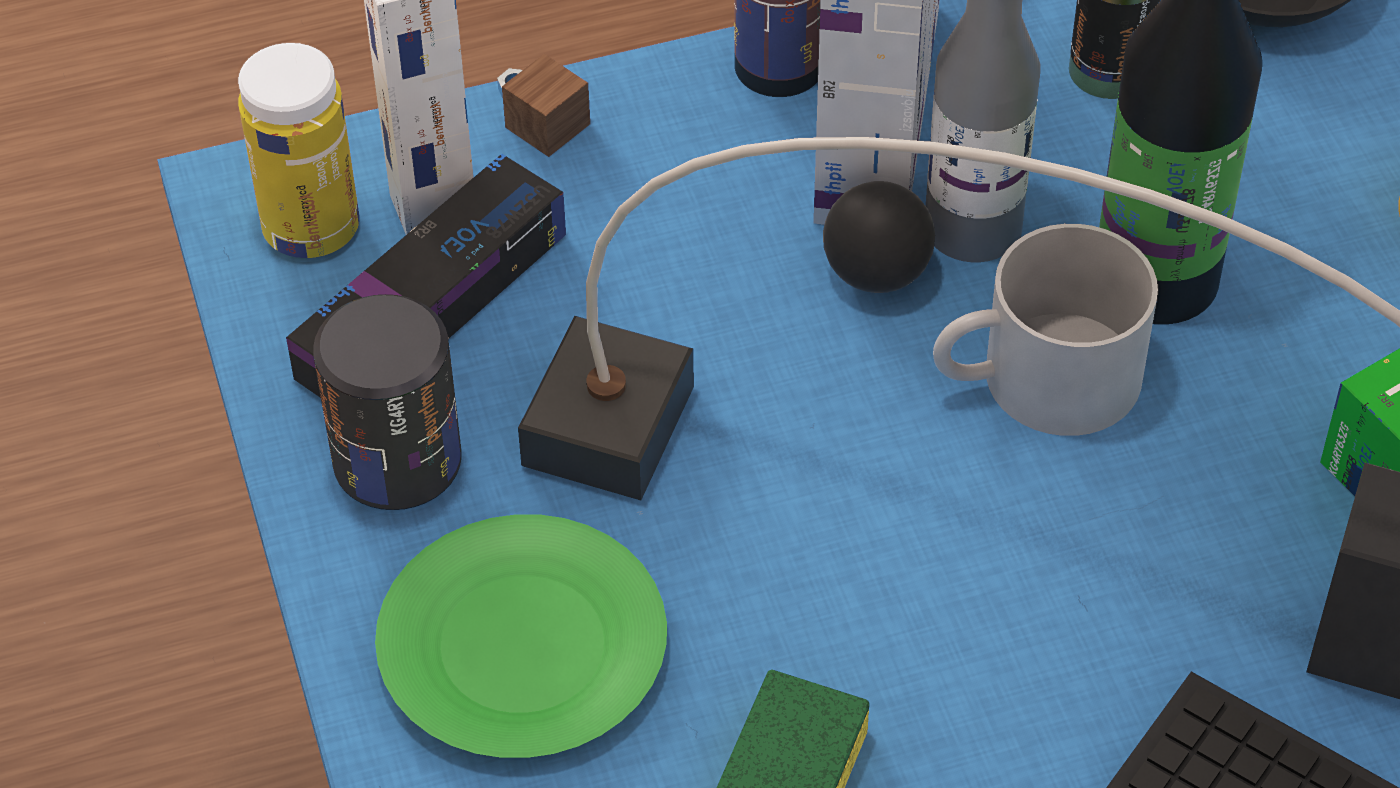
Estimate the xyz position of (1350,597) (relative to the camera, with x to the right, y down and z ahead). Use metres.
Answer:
(0.340, 0.106, 1.559)

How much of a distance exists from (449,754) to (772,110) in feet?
1.659

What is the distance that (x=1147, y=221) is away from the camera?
1.712 m

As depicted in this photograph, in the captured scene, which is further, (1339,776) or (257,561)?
(257,561)

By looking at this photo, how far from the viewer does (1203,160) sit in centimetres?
166.6

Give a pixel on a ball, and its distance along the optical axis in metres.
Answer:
(879, 237), 1.744 metres

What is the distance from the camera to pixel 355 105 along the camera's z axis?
2.986 meters

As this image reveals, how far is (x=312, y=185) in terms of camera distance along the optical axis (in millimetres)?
1759

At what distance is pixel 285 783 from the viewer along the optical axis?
2.502 meters

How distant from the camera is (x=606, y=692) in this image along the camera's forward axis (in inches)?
63.32

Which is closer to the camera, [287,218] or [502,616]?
[502,616]

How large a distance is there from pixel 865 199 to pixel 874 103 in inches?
2.25

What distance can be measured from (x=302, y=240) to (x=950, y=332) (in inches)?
15.69

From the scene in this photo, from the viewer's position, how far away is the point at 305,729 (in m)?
2.534

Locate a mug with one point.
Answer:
(1067, 305)

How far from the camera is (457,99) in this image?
174.9cm

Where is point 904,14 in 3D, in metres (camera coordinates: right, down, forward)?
(0.115, -0.213, 1.679)

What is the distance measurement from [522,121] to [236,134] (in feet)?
3.805

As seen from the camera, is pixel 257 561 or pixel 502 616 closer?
pixel 502 616
